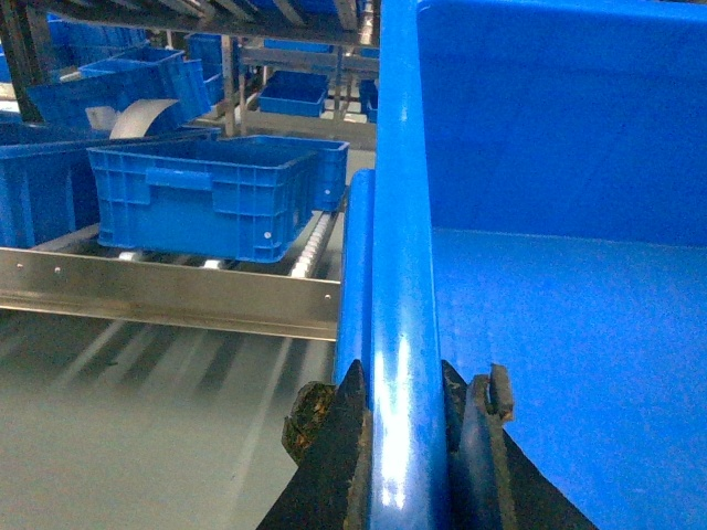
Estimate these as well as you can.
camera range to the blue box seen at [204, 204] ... 73 centimeters
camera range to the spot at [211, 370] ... 106 centimeters
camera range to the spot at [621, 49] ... 20 centimeters
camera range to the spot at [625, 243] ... 33 centimeters
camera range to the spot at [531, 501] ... 6 centimeters
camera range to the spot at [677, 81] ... 21 centimeters
